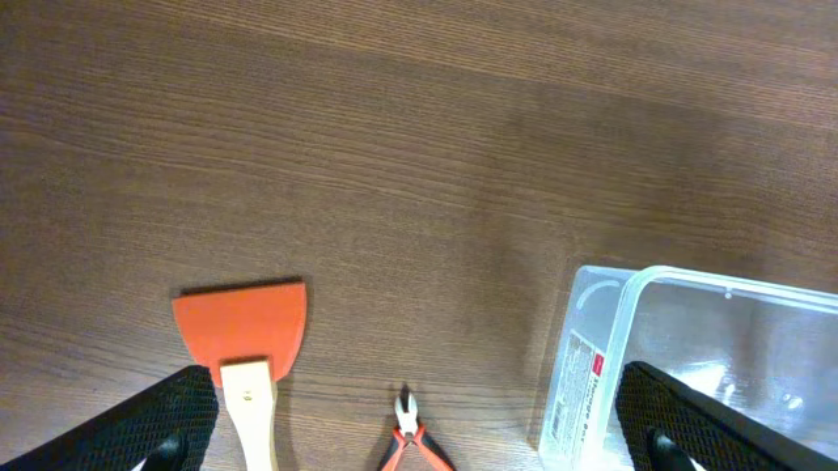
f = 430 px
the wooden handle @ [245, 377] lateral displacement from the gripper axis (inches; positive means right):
-5.0
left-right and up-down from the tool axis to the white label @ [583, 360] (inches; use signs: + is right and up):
[+4.3, -4.9]
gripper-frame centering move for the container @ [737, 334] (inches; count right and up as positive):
[+10.2, -5.9]
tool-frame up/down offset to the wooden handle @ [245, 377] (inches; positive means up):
-6.1
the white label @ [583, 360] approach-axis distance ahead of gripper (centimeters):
14.6
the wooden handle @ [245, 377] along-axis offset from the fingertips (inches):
6.3
